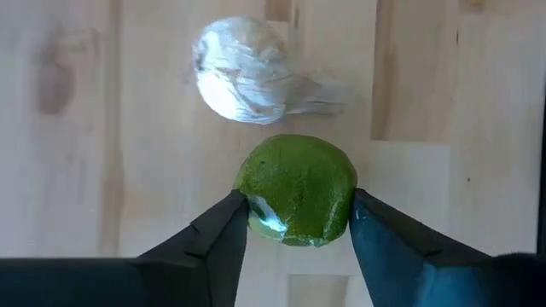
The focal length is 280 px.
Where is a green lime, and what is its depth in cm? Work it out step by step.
Pixel: (296, 177)
Opposite edges: (237, 176), (350, 202)
Apparent size = sqrt((350 - 237)^2 + (202 - 176)^2) = 116 px
Real size ≈ 4.3 cm
Depth = focal length * real size / apparent size = 280 * 4.3 / 116 = 10.4 cm
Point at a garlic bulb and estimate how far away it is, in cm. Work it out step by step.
Pixel: (252, 89)
Opposite edges: (231, 119), (286, 52)
Apparent size = sqrt((286 - 231)^2 + (119 - 52)^2) = 87 px
Real size ≈ 3.2 cm
Depth = focal length * real size / apparent size = 280 * 3.2 / 87 = 10.3 cm
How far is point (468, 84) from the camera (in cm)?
14.1
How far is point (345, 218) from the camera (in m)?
0.099
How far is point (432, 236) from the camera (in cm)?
6.7
